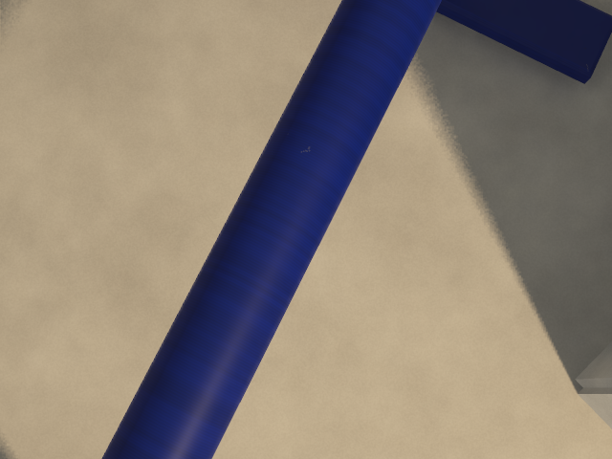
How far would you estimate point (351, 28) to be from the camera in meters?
0.21

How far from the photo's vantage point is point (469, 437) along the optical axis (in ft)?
1.24

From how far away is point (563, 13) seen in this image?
400mm

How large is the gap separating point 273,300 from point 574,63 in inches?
9.59

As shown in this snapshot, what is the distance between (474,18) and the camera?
39.9cm

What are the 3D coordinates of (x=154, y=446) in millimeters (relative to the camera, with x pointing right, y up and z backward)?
(-32, -45, -194)

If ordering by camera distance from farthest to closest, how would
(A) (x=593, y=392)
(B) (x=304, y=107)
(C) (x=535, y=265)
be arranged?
(C) (x=535, y=265) > (A) (x=593, y=392) > (B) (x=304, y=107)

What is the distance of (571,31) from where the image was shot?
0.40 meters

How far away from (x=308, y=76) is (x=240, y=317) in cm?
5.8

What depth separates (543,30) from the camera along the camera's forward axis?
398mm

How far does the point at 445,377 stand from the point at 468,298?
34mm

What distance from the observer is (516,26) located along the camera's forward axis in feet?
1.31

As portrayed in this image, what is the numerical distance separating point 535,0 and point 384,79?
21.3cm

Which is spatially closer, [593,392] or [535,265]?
[593,392]

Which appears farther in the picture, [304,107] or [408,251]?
[408,251]

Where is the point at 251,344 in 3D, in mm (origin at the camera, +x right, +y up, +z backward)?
(-12, -25, -202)

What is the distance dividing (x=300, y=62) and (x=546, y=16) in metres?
0.11

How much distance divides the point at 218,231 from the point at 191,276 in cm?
2.2

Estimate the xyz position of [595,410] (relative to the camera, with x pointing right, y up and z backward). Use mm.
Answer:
(118, -74, -382)

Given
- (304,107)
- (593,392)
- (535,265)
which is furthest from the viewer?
(535,265)

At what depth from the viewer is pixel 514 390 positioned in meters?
0.38

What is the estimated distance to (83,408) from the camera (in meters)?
0.37
